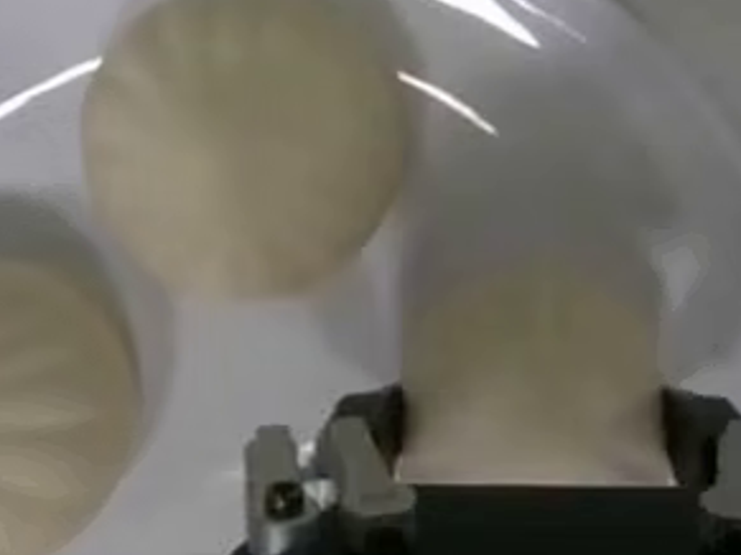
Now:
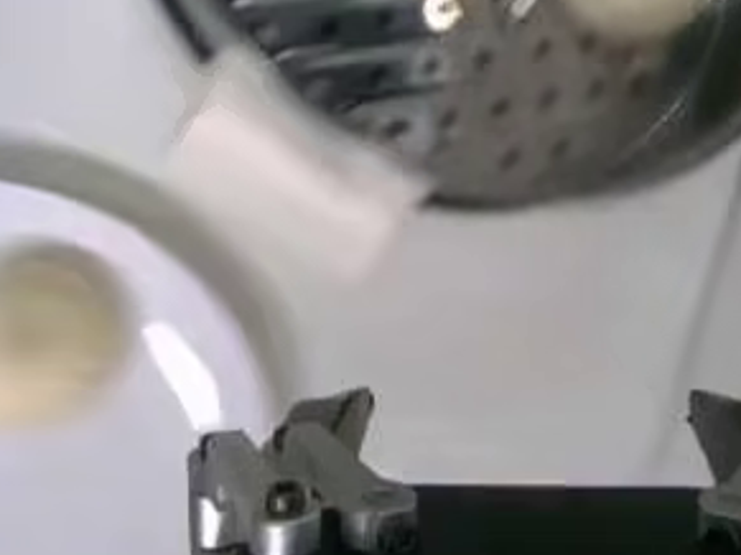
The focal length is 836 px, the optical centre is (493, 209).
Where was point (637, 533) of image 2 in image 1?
on the gripper
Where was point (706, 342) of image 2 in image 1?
out of view
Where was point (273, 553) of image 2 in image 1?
on the gripper
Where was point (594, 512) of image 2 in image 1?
on the gripper
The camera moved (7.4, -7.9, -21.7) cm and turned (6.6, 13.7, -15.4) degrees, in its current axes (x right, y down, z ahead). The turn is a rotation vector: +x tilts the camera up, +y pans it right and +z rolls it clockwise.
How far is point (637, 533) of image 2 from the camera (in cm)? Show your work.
In image 1: it moves with the camera, so can't triangulate
Depth by eye ≈ 15.2 cm
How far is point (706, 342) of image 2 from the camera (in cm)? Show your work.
In image 1: out of view, so can't triangulate
Depth by eye ≈ 54.3 cm
